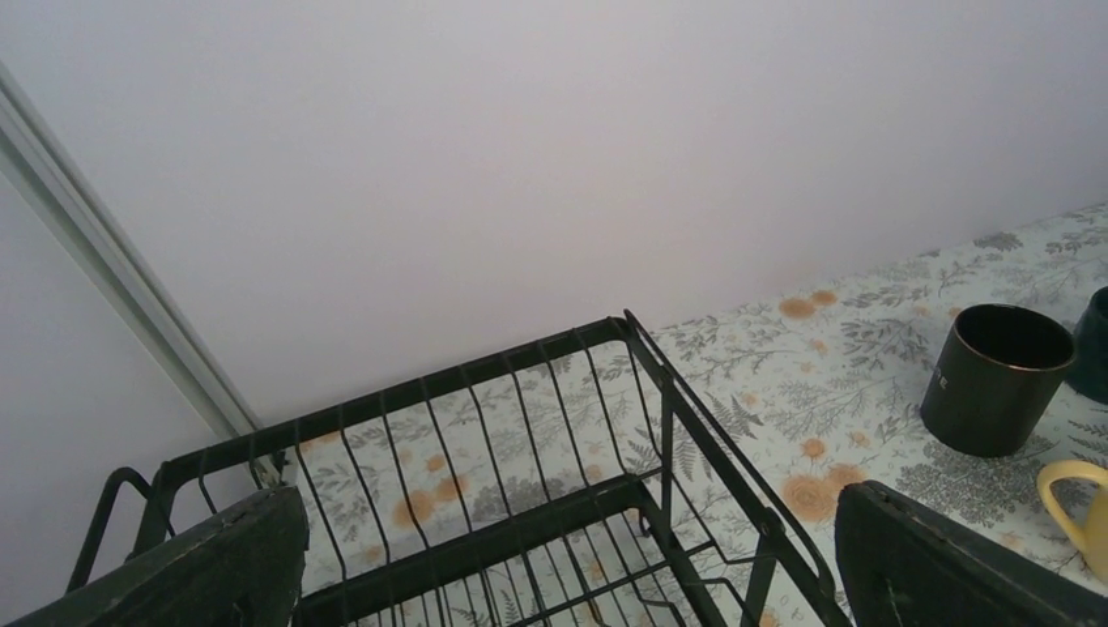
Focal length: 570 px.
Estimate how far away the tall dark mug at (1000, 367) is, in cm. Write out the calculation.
Actual size: about 13.4 cm
Edge pixels: (959, 450), (1029, 311)
Apparent size = sqrt((1029 - 959)^2 + (450 - 311)^2) = 156 px
Depth = focal length * actual size / apparent size = 570 * 13.4 / 156 = 49.0 cm
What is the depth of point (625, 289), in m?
0.650
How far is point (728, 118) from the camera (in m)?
0.554
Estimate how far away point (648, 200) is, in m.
0.588
